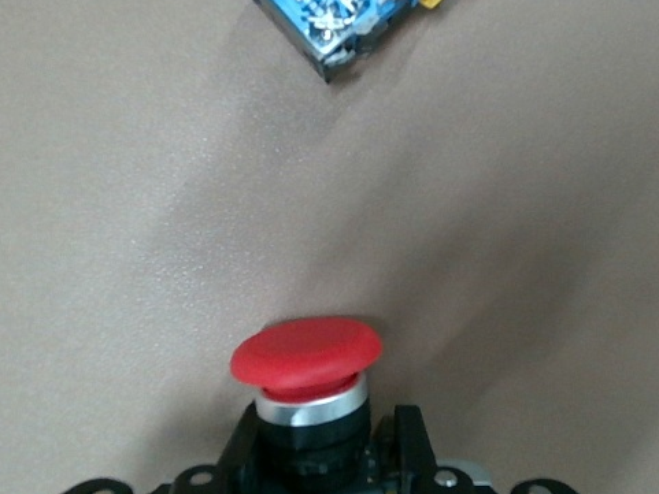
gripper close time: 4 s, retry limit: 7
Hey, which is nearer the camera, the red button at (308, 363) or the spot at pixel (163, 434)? red button at (308, 363)
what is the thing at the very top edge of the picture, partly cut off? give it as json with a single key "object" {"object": "a blue box-shaped item with a dark edge"}
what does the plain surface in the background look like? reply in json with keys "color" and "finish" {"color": "beige-grey", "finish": "slightly shiny"}
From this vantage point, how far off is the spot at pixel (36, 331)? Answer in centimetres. 15.5
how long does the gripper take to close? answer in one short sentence the gripper takes 4 s to close.
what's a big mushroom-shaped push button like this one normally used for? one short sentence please it's normally pressed to stop a machine quickly in an emergency.
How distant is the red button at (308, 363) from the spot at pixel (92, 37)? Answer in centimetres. 10.8
